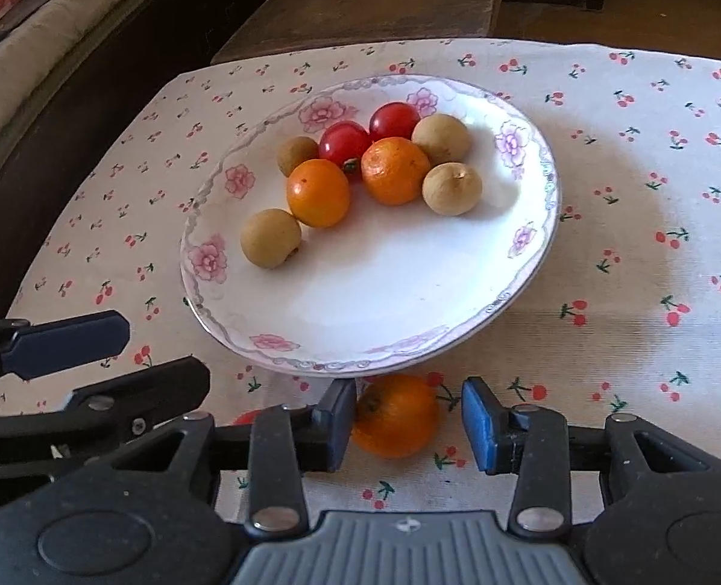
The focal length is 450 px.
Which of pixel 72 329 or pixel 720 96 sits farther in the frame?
pixel 720 96

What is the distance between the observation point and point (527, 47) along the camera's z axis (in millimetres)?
275

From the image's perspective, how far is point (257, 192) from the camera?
0.831ft

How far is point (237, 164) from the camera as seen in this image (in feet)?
0.821

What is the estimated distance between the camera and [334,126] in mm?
239

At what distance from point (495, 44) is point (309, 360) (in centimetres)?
26.6

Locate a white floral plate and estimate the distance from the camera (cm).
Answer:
(404, 297), 20.1 cm

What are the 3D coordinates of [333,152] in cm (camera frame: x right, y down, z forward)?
(-1.5, -7.4, 23.2)

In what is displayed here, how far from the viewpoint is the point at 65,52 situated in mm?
336

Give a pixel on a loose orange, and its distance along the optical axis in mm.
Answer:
(396, 415), 137 mm

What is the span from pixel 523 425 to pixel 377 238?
0.144 metres

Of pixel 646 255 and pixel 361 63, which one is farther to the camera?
pixel 361 63

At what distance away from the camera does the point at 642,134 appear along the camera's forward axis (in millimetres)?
216

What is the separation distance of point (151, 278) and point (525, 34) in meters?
0.771

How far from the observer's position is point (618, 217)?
19.7 centimetres

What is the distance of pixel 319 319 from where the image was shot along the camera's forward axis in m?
0.208

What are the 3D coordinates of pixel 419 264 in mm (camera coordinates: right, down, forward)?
(27, -13, 208)

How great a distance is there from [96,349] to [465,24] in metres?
0.351

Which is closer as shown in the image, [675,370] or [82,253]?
[675,370]
